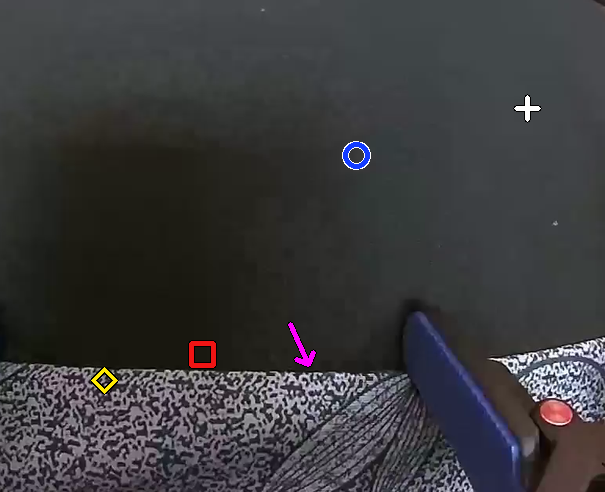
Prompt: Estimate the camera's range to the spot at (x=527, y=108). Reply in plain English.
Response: Somewhere near 15.4 cm.

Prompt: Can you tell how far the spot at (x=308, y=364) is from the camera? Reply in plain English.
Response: 11.9 cm from the camera.

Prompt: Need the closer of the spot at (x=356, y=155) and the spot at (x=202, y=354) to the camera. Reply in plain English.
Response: The spot at (x=202, y=354) is the nearer one.

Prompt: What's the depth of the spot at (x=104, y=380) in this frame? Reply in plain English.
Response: About 10.8 cm from the camera.

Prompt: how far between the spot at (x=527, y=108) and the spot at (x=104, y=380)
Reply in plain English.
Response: Estimated: 15.7 cm.

